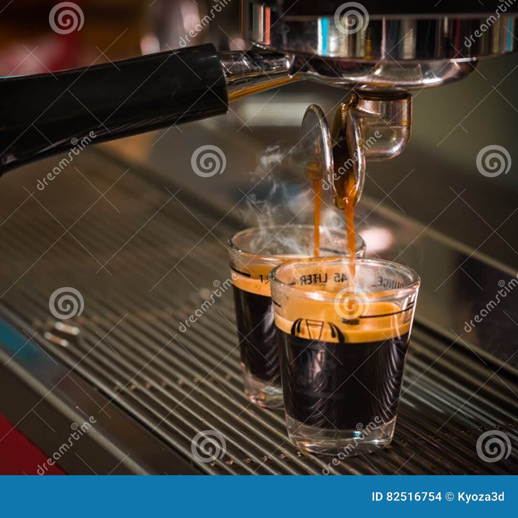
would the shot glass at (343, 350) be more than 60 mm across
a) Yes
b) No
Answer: b
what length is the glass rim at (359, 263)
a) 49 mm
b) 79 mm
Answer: a
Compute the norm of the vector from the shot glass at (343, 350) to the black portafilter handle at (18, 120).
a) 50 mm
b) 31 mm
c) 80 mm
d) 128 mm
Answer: d
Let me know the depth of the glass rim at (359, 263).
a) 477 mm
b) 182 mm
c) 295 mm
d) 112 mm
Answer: a
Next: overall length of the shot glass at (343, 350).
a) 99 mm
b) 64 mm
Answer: b
